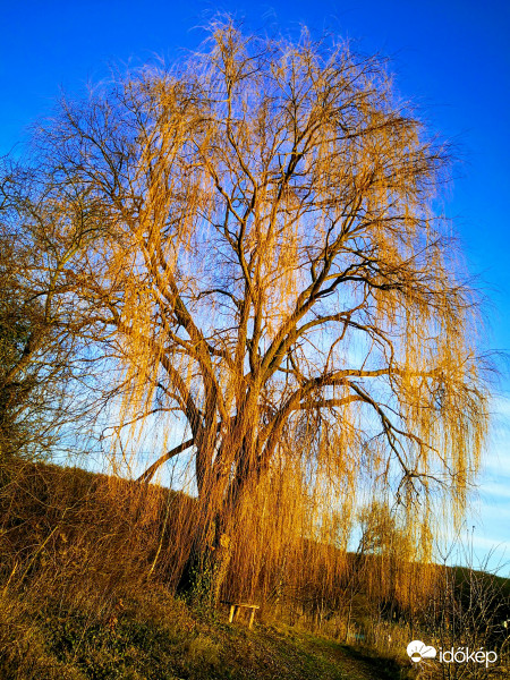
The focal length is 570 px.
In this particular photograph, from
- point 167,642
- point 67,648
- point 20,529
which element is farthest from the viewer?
point 20,529

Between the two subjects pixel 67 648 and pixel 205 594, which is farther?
pixel 205 594

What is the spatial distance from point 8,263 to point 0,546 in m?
2.62

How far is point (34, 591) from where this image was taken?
4953mm

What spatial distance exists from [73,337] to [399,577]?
4.64 m

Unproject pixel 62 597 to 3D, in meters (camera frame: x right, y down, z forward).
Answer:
(-1.75, 2.35, 5.18)

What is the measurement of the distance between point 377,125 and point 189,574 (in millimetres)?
5793

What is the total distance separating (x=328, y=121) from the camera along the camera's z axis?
22.2 ft

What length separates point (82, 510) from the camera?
19.4 ft

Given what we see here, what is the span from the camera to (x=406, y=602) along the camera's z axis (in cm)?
700

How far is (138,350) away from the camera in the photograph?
523cm

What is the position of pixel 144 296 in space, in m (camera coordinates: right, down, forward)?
(-1.05, -0.42, 5.41)

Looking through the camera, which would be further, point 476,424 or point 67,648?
point 476,424

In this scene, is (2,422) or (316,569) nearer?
(2,422)

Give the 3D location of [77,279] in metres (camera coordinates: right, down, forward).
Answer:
(-1.68, -0.58, 5.40)

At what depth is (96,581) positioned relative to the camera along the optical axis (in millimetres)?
6078

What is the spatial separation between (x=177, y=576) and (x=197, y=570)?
25 cm

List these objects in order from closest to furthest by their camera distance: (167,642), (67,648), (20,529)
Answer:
(67,648)
(167,642)
(20,529)

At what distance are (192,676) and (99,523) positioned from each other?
227cm

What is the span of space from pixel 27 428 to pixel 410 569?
4537mm

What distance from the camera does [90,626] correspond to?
15.3 feet

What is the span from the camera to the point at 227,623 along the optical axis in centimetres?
645

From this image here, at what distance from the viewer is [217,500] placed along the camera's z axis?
5.94 meters
